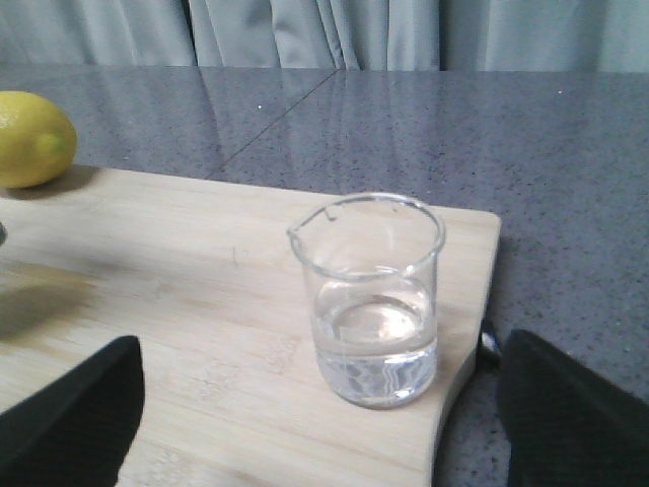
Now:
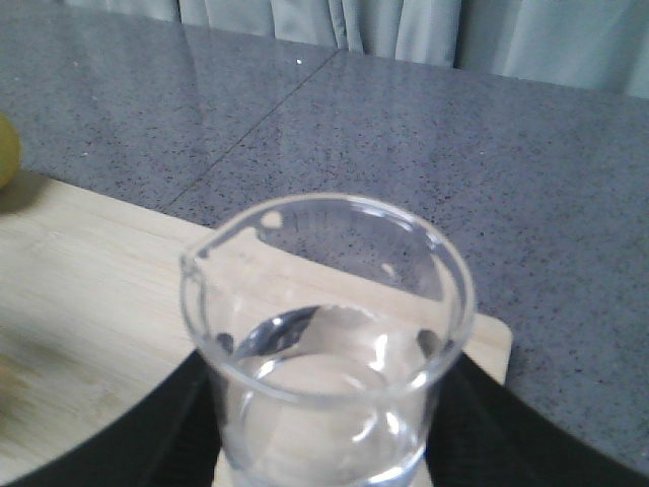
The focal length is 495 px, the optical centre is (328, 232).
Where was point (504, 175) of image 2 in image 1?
[490, 134]
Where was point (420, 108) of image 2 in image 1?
[412, 99]
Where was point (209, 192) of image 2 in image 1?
[234, 171]
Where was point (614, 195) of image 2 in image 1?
[589, 137]
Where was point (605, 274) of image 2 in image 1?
[585, 187]
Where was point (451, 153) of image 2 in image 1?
[443, 125]
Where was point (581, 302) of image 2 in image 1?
[565, 207]
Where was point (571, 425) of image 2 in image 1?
[561, 283]
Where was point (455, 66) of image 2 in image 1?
[441, 69]
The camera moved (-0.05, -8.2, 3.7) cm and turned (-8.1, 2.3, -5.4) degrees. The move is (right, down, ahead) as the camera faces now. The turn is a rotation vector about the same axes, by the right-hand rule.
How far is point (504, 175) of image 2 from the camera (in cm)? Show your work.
Match in image 1: (490, 134)
Lens distortion: small
Corrected for the turn = (490, 134) rotated by (8.1, -2.3, 5.4) degrees = (486, 76)
Disparity in y = 76 - 175 = -99 px
Pixels from centre = 76 - 232 = -156 px
Depth = (focal length × move down - pixels from centre × move ahead) / disparity = (495 × (-8.2) - (-156) × 3.7) / (-99) = (-4059 - (-577.2)) / (-99) = -3481.8 / (-99) = 35.2 cm
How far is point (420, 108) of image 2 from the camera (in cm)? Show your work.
Match in image 1: (412, 99)
Lens distortion: small
Corrected for the turn = (412, 99) rotated by (8.1, -2.3, 5.4) degrees = (411, 30)
Disparity in y = 30 - 108 = -78 px
Pixels from centre = 30 - 232 = -202 px
Depth = (focal length × move down - pixels from centre × move ahead) / disparity = (495 × (-8.2) - (-202) × 3.7) / (-78) = (-4059 - (-747.4)) / (-78) = -3311.6 / (-78) = 42.5 cm
